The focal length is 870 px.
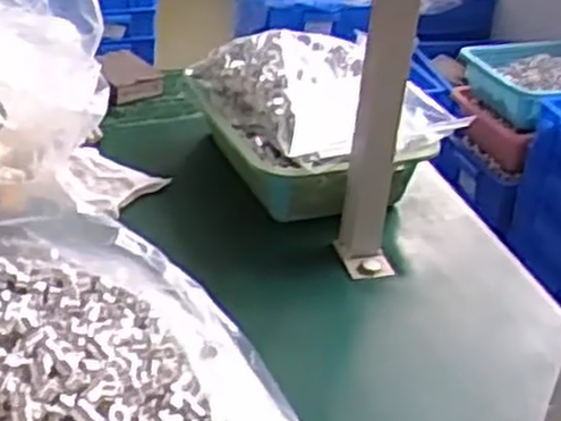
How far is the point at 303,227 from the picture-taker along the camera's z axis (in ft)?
2.697

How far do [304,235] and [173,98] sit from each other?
30.6cm

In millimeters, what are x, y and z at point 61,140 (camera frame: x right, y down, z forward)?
(-200, -64, 786)

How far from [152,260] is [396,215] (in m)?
0.376

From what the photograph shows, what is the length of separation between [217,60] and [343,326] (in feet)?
1.076

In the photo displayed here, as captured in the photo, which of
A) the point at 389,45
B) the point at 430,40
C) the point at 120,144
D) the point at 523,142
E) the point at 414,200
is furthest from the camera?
the point at 430,40

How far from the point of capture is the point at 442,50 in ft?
7.001

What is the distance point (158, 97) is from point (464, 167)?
948 mm

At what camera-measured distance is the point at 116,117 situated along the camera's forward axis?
1.003 metres

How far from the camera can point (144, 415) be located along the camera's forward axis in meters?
0.467

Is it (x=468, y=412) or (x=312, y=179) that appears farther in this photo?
(x=312, y=179)

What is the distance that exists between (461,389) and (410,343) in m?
0.065

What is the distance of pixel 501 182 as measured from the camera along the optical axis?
171.7cm

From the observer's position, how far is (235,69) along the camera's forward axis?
88.3 cm

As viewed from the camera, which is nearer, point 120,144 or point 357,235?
point 357,235

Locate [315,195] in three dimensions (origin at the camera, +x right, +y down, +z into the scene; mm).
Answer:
(32, -14, 798)

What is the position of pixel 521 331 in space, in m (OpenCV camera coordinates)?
(0.192, 0.097, 0.703)

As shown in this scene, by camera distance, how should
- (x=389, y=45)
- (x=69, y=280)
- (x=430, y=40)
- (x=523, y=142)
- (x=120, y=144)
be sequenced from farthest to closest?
(x=430, y=40) > (x=523, y=142) > (x=120, y=144) > (x=389, y=45) > (x=69, y=280)

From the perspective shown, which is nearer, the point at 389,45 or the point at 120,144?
the point at 389,45

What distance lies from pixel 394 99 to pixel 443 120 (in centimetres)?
11.6

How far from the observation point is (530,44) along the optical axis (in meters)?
1.806

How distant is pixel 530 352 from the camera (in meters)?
0.677

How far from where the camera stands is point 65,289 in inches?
23.77
